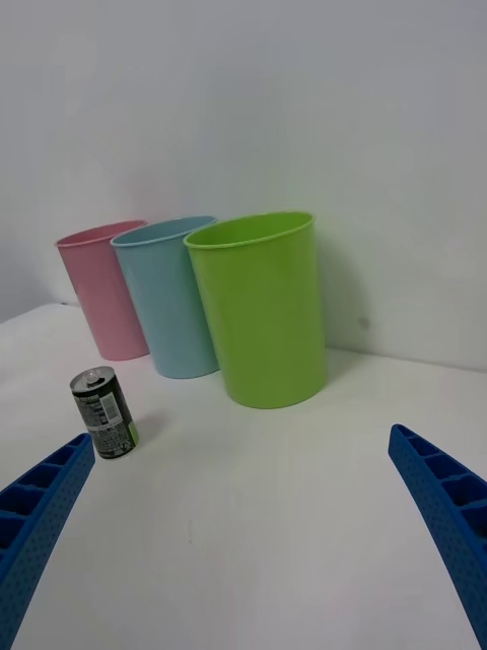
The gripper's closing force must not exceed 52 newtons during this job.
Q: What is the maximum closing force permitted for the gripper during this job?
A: 52 newtons
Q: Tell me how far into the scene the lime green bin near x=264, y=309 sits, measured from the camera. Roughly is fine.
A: 18 in
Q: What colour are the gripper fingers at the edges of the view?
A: Blue
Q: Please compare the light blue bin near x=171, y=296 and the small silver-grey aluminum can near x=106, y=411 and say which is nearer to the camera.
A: The small silver-grey aluminum can
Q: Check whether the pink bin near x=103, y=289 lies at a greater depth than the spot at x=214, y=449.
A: Yes
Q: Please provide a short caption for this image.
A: Three coloured bins and a can
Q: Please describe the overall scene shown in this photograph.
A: Three bins, coloured pink, light blue and lime green, stand in a row on a white surface against a plain white wall. A small, mostly black can stands in front of them on the left. Two blue gripper fingers are visible at the lower left and right edges of the view.
